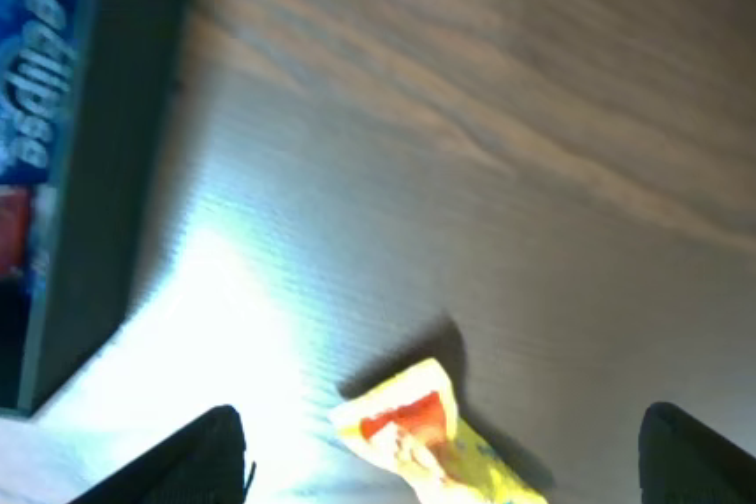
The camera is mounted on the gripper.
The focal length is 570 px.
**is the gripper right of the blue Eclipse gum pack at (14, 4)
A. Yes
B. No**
A.

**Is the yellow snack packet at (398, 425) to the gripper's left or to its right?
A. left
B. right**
A.

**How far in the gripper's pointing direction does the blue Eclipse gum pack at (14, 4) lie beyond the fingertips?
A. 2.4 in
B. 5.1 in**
B.

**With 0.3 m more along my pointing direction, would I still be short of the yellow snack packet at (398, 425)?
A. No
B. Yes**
A.

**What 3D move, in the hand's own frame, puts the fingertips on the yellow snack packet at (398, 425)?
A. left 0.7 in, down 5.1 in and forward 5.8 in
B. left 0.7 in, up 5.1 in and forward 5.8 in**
A.

